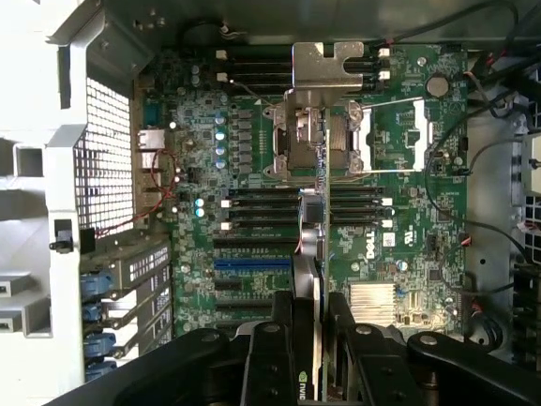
the gpu at (311, 256) or the spot at pixel (32, 175) farther away ... the spot at pixel (32, 175)
distance camera to the motherboard at (403, 247) ... 351 mm
range to the spot at pixel (245, 243) ... 353 mm
nearer the camera, the spot at pixel (508, 127) or the spot at pixel (533, 300) ... the spot at pixel (533, 300)
the spot at pixel (117, 49)–the spot at pixel (533, 300) distance ... 360 mm
viewer distance to the spot at pixel (134, 198) ... 324 mm
